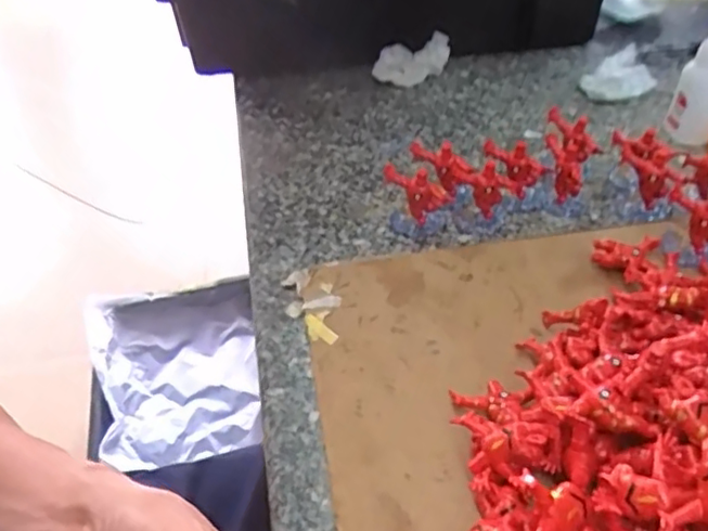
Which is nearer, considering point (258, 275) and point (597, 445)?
point (597, 445)

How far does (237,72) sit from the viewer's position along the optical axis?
648 millimetres

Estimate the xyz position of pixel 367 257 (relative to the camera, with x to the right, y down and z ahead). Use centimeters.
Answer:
(0.9, -0.5, 44.7)

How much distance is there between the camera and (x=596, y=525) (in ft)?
0.883

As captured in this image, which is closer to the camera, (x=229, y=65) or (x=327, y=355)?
(x=327, y=355)

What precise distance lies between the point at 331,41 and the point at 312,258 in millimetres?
305

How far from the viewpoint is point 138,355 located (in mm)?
1147

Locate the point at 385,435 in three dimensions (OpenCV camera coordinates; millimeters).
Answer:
(16, 87, 337)

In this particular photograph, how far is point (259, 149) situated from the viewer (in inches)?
22.07

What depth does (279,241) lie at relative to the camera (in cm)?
46.8

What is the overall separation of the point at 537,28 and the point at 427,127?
164mm

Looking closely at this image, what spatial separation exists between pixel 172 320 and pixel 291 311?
0.830 meters

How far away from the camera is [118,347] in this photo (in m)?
1.152

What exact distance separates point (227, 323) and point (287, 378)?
84.1cm

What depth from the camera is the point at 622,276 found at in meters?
0.407

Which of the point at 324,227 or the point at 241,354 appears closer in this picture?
the point at 324,227

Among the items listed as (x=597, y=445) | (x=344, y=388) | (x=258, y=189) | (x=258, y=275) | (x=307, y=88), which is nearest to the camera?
(x=597, y=445)

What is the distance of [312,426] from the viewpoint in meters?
0.350

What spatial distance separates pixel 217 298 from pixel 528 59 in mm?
746

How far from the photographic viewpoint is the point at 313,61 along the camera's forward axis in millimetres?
667

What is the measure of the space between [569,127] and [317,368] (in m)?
0.266

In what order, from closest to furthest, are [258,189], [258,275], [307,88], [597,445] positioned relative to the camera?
[597,445], [258,275], [258,189], [307,88]

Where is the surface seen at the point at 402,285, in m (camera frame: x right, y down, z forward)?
(0.031, 0.013, 0.416)
